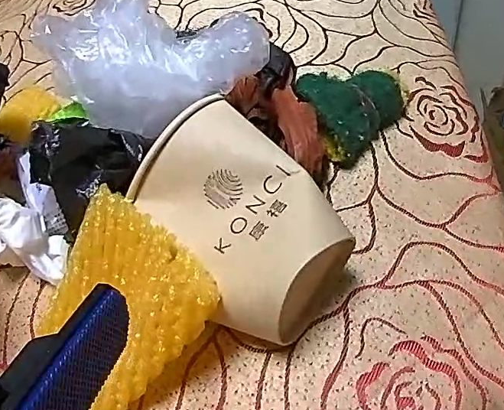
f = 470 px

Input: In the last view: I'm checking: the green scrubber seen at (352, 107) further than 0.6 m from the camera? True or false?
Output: False
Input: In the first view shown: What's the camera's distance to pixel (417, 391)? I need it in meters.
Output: Approximately 0.167 m
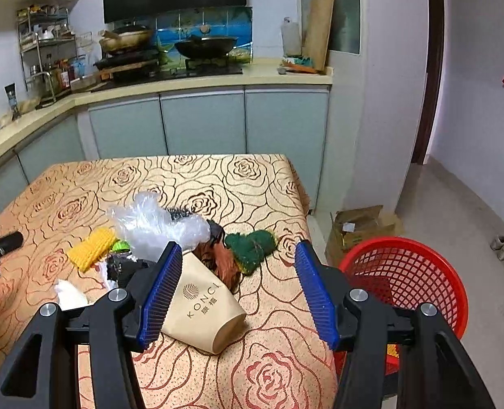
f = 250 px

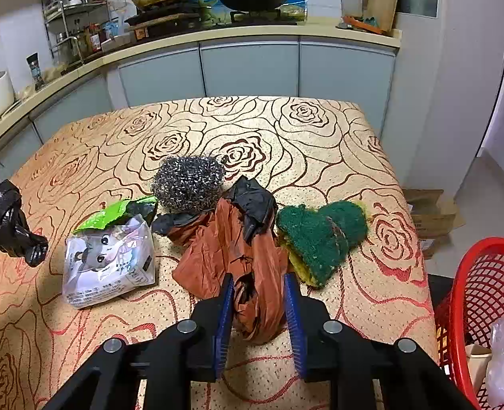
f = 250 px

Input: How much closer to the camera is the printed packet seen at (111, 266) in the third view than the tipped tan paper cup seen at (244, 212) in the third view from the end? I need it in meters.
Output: 0.045 m
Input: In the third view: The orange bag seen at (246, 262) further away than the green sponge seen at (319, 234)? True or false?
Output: False
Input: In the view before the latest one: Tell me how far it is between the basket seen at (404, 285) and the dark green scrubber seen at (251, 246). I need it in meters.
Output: Approximately 0.281 m
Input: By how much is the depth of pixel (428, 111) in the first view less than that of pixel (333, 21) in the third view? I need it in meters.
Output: 0.763 m
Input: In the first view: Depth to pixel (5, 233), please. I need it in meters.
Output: Approximately 0.199 m
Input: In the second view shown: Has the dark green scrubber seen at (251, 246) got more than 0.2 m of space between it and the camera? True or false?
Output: True
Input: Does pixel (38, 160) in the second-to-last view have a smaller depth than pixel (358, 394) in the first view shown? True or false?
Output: False
